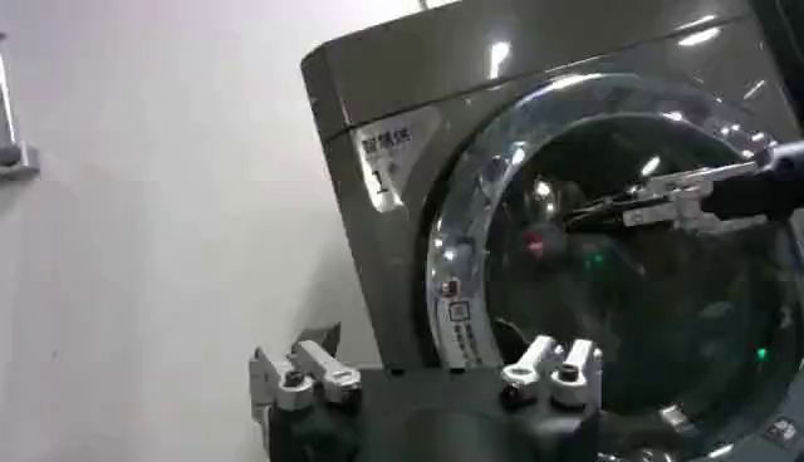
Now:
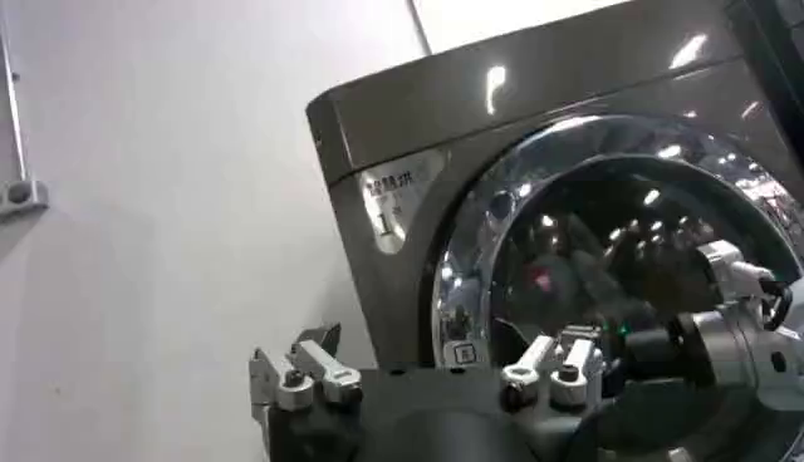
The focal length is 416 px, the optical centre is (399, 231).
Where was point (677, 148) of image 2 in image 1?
[680, 108]
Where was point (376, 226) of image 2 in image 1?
[371, 184]
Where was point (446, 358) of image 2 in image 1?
[440, 317]
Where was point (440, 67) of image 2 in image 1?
[439, 21]
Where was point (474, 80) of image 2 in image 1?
[474, 37]
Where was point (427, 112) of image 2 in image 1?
[425, 68]
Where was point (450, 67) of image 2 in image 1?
[449, 21]
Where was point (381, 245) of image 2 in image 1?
[376, 203]
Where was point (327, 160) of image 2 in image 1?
[322, 116]
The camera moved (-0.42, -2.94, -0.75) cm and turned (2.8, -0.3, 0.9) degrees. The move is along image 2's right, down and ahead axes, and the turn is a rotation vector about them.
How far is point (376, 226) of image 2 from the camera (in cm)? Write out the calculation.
Same point in image 1: (371, 184)
Lens distortion: small
Corrected for the turn = (371, 184) rotated by (-2.8, 0.3, -0.9) degrees = (373, 205)
Disparity in y = 205 - 226 = -21 px
Pixels from centre = 205 - 231 = -26 px
Depth = (focal length · move down - pixels from centre · move ahead) / disparity = (416 · (-2.94) - (-26) · (-0.75)) / (-21) = (-1223.04 - 19.5) / (-21) = -1242.54 / (-21) = 59.2 cm
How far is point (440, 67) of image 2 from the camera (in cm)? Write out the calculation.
Same point in image 1: (439, 21)
Lens distortion: small
Corrected for the turn = (439, 21) rotated by (-2.8, 0.3, -0.9) degrees = (437, 45)
Disparity in y = 45 - 67 = -22 px
Pixels from centre = 45 - 231 = -186 px
Depth = (focal length · move down - pixels from centre · move ahead) / disparity = (416 · (-2.94) - (-186) · (-0.75)) / (-22) = (-1223.04 - 139.5) / (-22) = -1362.54 / (-22) = 61.9 cm
